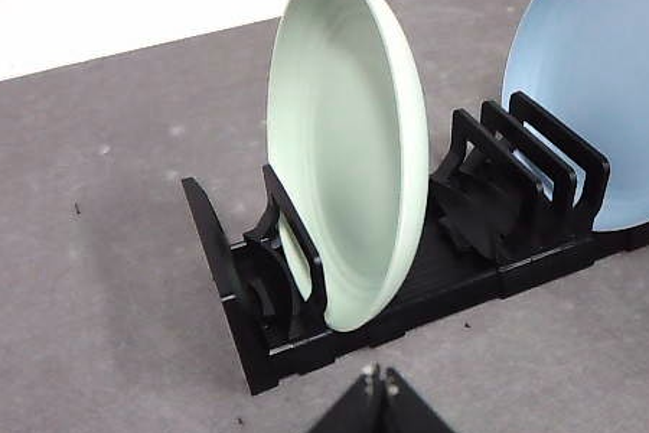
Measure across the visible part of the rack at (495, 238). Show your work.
Real span ≈ 13.0 cm
Edge pixels: (488, 101), (548, 280)
Span in pixels = √((548 - 488)² + (280 - 101)²) = 189 px
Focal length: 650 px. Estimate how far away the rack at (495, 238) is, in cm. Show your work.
Depth = focal length · real span / span in pixels = 650 · 13.0 / 189 = 44.7 cm
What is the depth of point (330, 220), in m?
0.423
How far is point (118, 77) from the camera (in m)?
0.687
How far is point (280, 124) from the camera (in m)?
0.449
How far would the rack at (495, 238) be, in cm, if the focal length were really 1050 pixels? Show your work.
Depth = focal length · real span / span in pixels = 1050 · 13.0 / 189 = 72.2 cm
